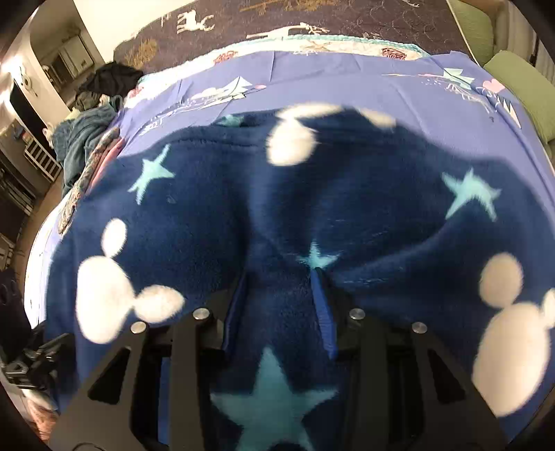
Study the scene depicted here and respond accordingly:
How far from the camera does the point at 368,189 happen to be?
0.362 ft

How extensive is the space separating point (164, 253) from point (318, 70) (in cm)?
54.5

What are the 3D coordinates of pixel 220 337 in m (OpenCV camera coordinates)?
(-0.020, 0.041, 0.063)

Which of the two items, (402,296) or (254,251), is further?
(254,251)

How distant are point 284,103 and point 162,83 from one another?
771 mm

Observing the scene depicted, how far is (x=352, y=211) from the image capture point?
108 millimetres

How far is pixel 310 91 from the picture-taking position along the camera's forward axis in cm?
24.1

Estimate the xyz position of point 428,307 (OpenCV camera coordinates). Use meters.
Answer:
(0.076, 0.045, 0.081)

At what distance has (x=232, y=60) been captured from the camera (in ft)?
1.674

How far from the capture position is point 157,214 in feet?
0.379

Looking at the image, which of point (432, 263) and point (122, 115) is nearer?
point (432, 263)

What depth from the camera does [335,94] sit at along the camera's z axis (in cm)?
22.3

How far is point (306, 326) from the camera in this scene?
83 mm

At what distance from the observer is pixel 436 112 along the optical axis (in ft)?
0.579

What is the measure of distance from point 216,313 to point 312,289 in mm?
45

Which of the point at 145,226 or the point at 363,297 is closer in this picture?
the point at 363,297

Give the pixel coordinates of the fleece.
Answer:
(208,194)

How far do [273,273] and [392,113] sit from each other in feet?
0.669
